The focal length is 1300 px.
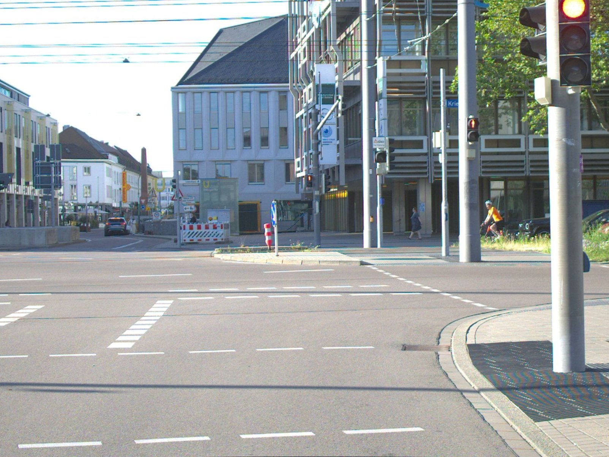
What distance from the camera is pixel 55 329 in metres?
15.7

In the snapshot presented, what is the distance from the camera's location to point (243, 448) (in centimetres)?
820

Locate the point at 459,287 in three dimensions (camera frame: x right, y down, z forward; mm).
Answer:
(2703, 1022, 22709)

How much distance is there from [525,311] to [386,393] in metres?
8.05

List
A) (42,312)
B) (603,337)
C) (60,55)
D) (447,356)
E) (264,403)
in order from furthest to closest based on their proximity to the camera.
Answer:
1. (60,55)
2. (42,312)
3. (603,337)
4. (447,356)
5. (264,403)

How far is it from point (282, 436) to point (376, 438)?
2.05ft

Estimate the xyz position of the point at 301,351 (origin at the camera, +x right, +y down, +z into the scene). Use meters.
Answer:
(-0.03, 1.25, 13.34)

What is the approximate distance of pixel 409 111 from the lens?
72273 millimetres

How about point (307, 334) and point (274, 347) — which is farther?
point (307, 334)

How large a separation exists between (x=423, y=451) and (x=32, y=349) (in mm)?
6435

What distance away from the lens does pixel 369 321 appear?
16619 millimetres

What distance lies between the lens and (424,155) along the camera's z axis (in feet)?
216

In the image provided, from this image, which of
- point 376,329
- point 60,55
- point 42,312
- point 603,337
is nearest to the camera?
point 603,337

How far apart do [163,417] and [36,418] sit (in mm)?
894

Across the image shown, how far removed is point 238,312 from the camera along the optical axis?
18.3 meters

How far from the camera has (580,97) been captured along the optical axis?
222 ft

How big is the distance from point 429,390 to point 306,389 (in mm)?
1005

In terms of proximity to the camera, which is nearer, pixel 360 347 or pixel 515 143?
pixel 360 347

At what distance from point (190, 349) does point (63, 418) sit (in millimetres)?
4471

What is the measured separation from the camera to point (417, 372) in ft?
38.5

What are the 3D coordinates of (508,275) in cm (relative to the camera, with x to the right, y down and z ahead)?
(397, 91, 2537)

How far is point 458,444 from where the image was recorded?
8.35m

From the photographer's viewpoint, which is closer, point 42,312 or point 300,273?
point 42,312
